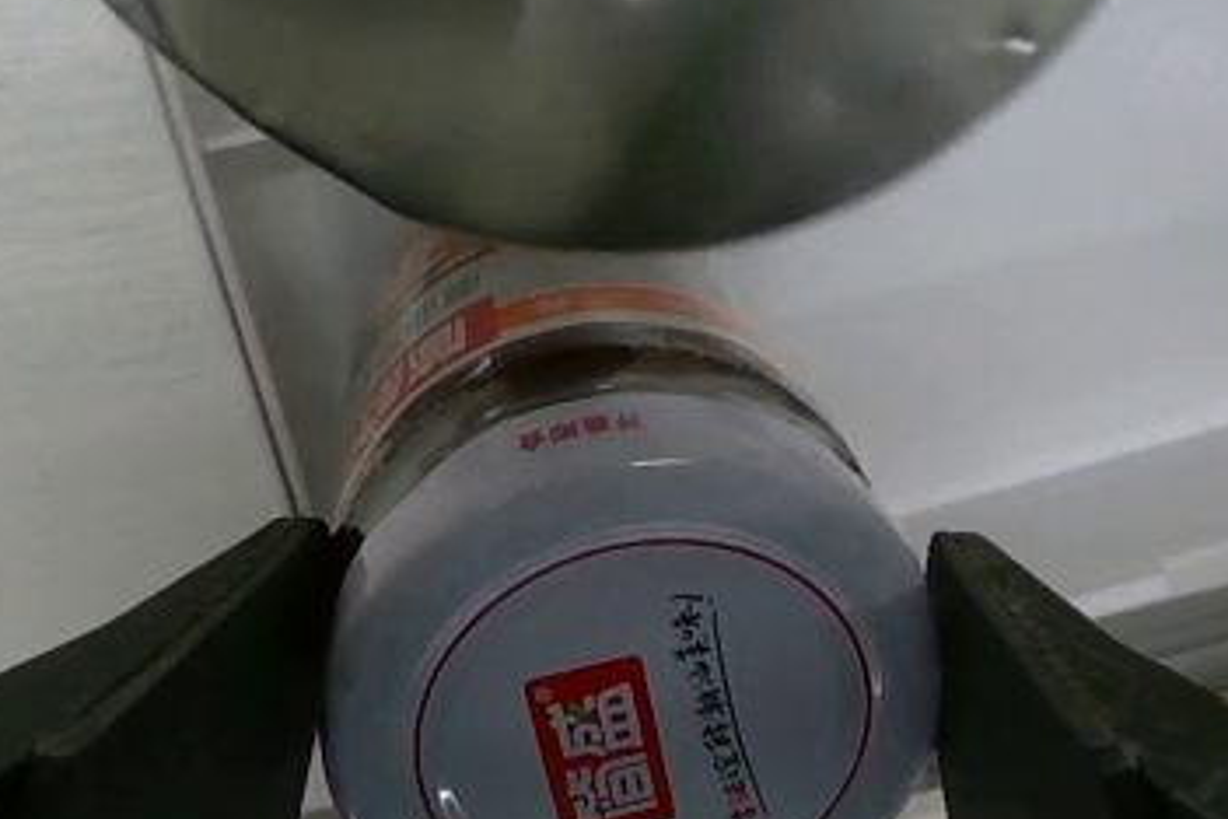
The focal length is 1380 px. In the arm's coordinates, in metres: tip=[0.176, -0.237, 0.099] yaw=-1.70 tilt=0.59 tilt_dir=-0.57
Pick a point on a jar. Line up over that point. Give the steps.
Jar: at (627, 715)
Spot straight below the gripper: (627, 559)
Error right in the image ≈ -0.006 m
Error up in the image ≈ -0.004 m
Image right, in the arm's axes = (cos(yaw), sin(yaw)) = (cos(-1.70), sin(-1.70)) = (-0.129, -0.992)
Image up, in the arm's axes = (-sin(yaw), cos(yaw)) = (0.992, -0.129)
Move = error right * image right + error up * image up = -0.006 * (-0.129, -0.992) + (-0.004) * (0.992, -0.129) = (-0.003, 0.006) m
Goal = tip + move = (0.176, -0.237) + (-0.003, 0.006) = (0.173, -0.231) m
Distance to move = sqrt((-0.003)^2 + 0.006^2) = 0.007 m
Lined up to begin with (within 0.02 m)? 0.007 < 0.02, so yes
